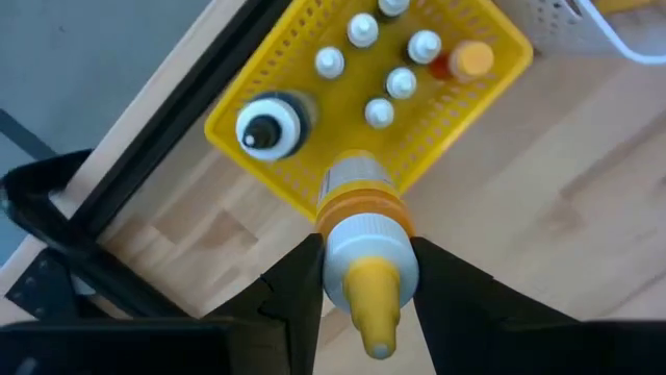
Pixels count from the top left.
The gripper needs to line up with the small bottle located at (359, 245); what side-to-side move does that take? Use centimetres. Digits only. Count left as positive. 0.4
Do the fingers need to come up or go down in the wrist cam's view to aim at the small bottle located at (359, 245)? up
How far is the small bottle located at (359, 245) from where the picture was taken? Use centimetres. Digits only. 9.1
